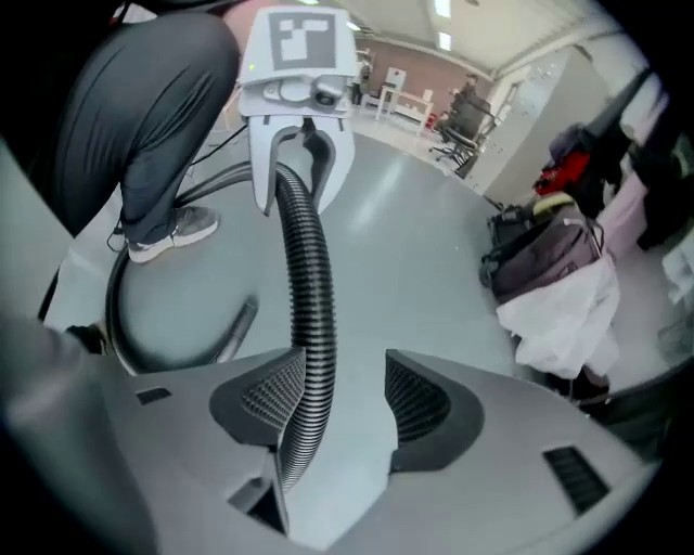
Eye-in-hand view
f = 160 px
[request] Depth of point (452, 229) from the viewer (cm)? A rough figure will do.
[reply] Approx. 59cm
[request] Going by depth from the camera, is point (252, 202) the nearer one relative to point (422, 372)?
[reply] No
[request] Identify whichever of point (406, 348) and point (475, 231) lies farther from the camera.
[reply] Point (475, 231)
[request] Find the distance between point (411, 343) and the camera. Answer in cm. A rough figure will do.
[reply] Approx. 34cm
[request] Can you tell how far point (399, 315) is from the camera (cm)? A rough figure will do.
[reply] Approx. 36cm
[request] How long would a straight line from point (411, 343) to point (406, 348) be (cm)? A rough figure will do.
[reply] Approx. 2cm
